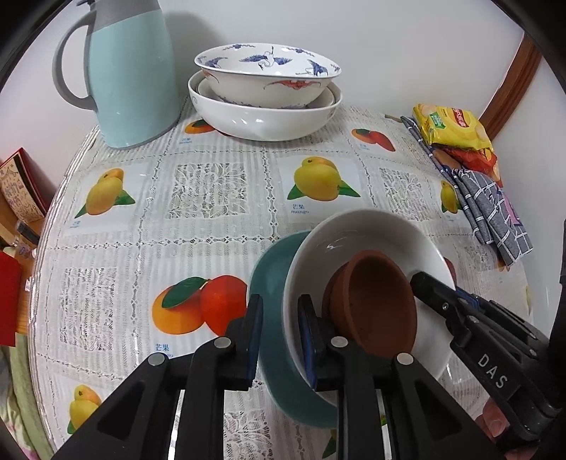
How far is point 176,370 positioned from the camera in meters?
0.065

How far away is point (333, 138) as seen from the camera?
0.277 m

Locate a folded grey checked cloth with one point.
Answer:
(492, 202)

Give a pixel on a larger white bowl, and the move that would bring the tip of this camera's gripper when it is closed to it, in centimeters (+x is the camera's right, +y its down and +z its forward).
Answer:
(265, 117), offset (-1.3, -15.9, 5.2)

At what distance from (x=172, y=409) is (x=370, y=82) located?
20.48 inches

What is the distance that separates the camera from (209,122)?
0.207 m

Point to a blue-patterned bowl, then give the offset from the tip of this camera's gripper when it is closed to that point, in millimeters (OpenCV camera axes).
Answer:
(269, 76), offset (-9, -191, 25)

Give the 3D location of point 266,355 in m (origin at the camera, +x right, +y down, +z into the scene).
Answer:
(-0.008, 0.064, 0.116)

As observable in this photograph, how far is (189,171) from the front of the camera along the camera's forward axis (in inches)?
8.38

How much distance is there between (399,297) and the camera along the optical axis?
125mm

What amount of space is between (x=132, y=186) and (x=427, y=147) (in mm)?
498

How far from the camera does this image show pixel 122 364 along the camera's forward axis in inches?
4.85

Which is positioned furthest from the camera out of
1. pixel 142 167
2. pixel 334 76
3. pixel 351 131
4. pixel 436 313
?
pixel 351 131

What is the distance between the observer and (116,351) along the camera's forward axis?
0.127 metres

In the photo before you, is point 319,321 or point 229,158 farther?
point 229,158

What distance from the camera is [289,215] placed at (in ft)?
0.668

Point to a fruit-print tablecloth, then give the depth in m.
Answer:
(198, 198), 0.199 m

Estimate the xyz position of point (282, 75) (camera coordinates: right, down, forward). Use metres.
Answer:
(0.002, -0.157, 0.156)

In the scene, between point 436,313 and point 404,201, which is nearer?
point 436,313

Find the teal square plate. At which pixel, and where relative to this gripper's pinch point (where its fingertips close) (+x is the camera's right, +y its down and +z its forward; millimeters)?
[272, 262], offset (-4, -25, 7)

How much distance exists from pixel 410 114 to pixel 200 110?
18.35 inches

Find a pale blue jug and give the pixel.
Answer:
(131, 71)

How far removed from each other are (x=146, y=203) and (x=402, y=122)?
510mm
